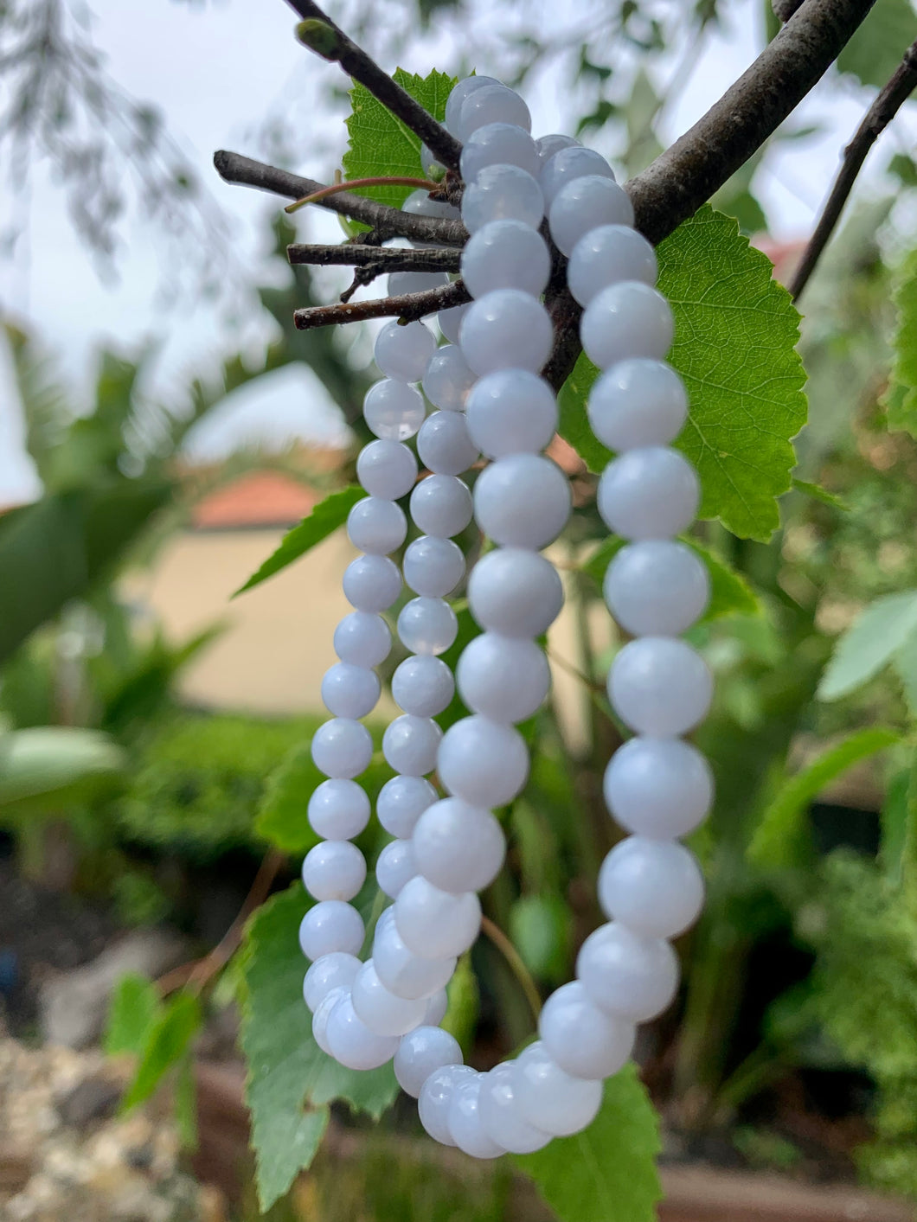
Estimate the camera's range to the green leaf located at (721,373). 13.0 cm.
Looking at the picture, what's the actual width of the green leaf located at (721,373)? 3.5 cm.
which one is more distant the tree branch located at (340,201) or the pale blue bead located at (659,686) The tree branch.
